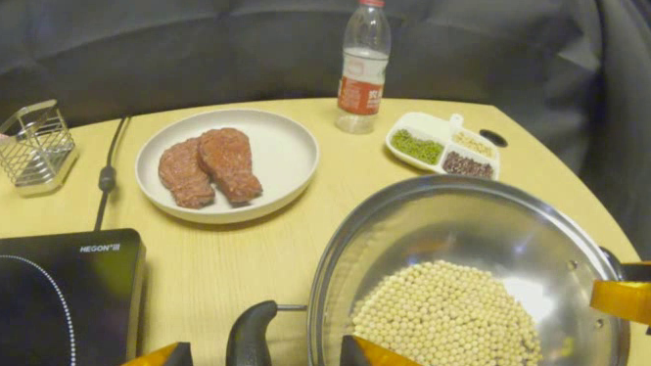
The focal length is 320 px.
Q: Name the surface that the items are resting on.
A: They are on a light wood-coloured table with a curved edge.
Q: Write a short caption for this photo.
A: A table set with a metal pan of pale beans, a plate of meat and a bottle.
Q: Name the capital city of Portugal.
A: Lisbon
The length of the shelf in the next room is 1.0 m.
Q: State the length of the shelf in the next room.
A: 1.0 m
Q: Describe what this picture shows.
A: A metal pan holding round pale beans sits on a table with a plate of two brown pieces of meat, a divided dish of small grains or beans, a clear bottle, a small wire basket and a black cooktop.
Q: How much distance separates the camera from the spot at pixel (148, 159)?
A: 29.7 cm
